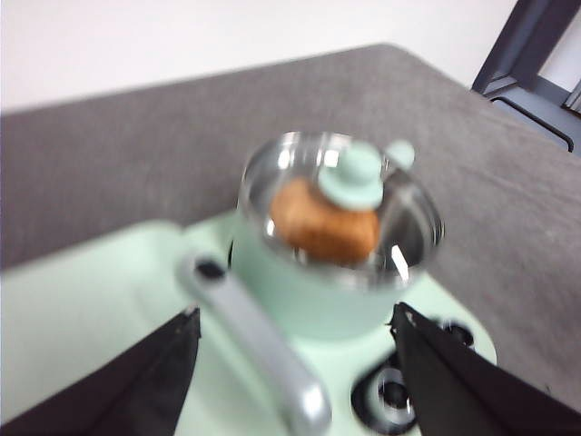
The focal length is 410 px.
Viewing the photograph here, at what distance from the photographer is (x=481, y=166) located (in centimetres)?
66.6

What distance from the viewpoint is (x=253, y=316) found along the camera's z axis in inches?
9.83

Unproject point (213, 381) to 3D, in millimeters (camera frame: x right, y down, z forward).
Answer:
(-51, 99, 253)

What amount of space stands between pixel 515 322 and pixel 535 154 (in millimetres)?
401

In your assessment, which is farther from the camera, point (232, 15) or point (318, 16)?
point (318, 16)

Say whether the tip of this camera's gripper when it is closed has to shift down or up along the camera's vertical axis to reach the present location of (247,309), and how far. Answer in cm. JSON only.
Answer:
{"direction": "down", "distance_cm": 2.6}

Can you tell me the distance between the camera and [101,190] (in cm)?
45.0

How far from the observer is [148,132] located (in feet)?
1.76

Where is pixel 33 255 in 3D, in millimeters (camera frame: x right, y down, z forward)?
(-241, 34, 378)

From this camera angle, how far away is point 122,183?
0.47 meters

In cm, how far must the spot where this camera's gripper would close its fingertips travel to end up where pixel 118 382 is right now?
5.5

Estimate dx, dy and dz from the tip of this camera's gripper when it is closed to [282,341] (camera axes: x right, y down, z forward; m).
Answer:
(-0.010, 0.042, 0.119)

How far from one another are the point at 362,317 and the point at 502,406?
23.7 cm

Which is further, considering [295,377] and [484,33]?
[484,33]

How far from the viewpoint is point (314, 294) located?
277 mm

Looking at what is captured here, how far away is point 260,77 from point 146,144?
0.872ft

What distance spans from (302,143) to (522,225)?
0.39 meters

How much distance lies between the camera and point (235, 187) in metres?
0.50

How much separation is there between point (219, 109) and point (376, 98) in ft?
0.97

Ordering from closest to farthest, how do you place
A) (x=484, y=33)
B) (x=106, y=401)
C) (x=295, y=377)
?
(x=106, y=401)
(x=295, y=377)
(x=484, y=33)

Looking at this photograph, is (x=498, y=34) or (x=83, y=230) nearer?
(x=83, y=230)

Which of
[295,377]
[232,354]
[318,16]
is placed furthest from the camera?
[318,16]

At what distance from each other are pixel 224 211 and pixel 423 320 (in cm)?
38.4

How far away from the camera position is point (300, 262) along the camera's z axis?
0.27 meters

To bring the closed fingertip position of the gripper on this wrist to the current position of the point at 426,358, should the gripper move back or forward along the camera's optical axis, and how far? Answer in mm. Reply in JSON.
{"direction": "back", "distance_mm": 29}

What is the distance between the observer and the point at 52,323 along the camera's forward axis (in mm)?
256

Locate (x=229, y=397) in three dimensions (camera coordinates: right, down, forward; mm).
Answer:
(-41, 107, 248)
